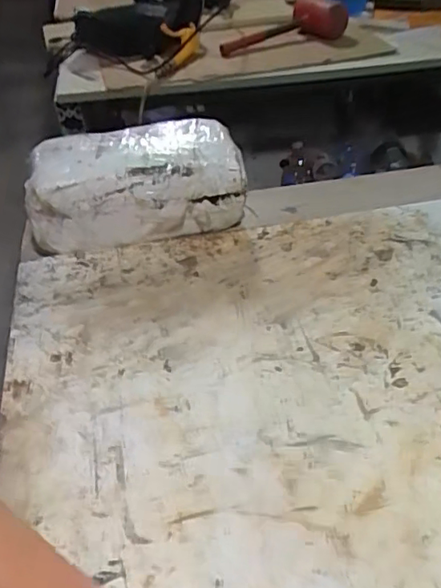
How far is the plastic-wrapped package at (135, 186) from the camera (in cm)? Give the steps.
Endpoints: (25, 201), (246, 169)
Actual size: about 27.0 cm
Apparent size = sqrt((246 - 25)^2 + (201 - 169)^2) = 223 px
Focal length: about 570 px
Depth = focal length * actual size / apparent size = 570 * 27.0 / 223 = 69.0 cm
